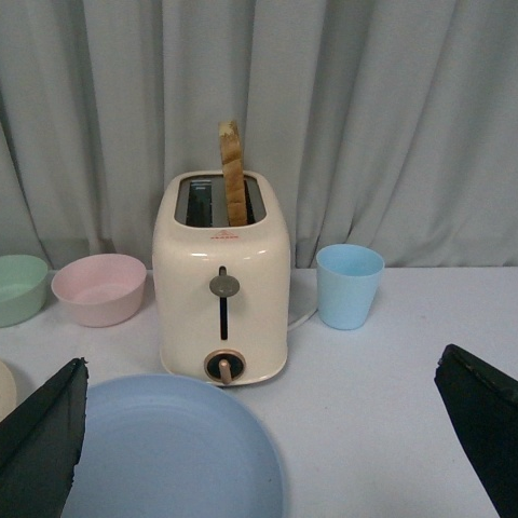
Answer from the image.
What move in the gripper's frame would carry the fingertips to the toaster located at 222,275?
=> Using the gripper's own axes, the move from the fingertips to the toaster located at 222,275 is 0.1 inches to the right, 4.7 inches down and 9.1 inches forward.
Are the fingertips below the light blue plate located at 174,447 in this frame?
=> No.
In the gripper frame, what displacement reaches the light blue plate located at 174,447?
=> It's 1.6 inches to the left, 10.2 inches down and 6.7 inches forward.
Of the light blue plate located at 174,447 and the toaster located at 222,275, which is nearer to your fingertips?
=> I'd say the toaster.
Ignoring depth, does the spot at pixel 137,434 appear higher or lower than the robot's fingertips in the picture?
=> In the picture, the spot at pixel 137,434 appears lower than the robot's fingertips.
